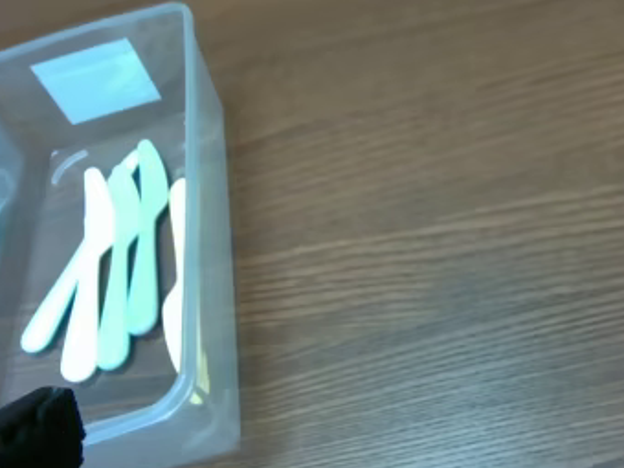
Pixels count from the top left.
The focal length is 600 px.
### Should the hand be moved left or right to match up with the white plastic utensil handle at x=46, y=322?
left

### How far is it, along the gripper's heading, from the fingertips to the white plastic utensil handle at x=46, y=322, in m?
0.262 metres

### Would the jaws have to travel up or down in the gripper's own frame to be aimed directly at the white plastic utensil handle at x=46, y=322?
down

